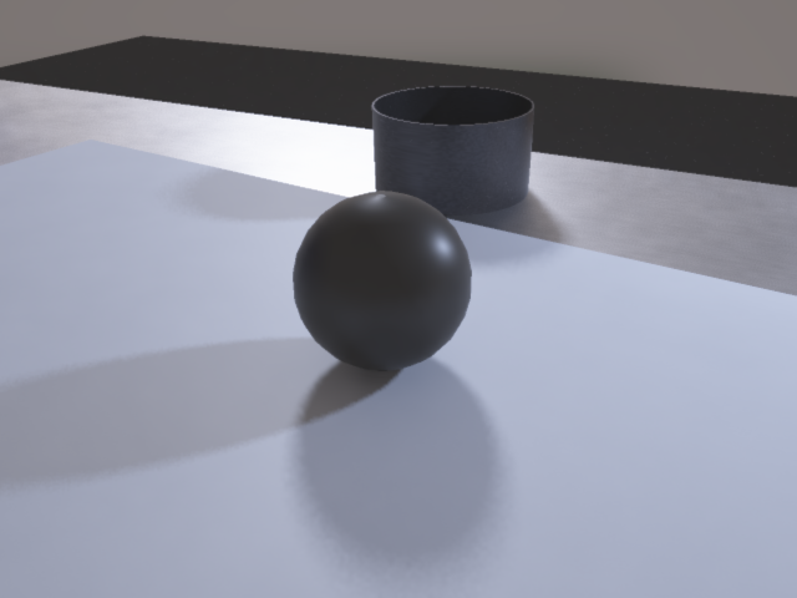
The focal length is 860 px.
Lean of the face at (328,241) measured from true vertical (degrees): 42
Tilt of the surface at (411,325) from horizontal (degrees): 88
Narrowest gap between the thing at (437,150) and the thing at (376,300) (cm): 13.0
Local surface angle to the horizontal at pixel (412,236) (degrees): 38
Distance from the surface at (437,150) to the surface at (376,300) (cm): 19.5
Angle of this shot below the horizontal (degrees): 26
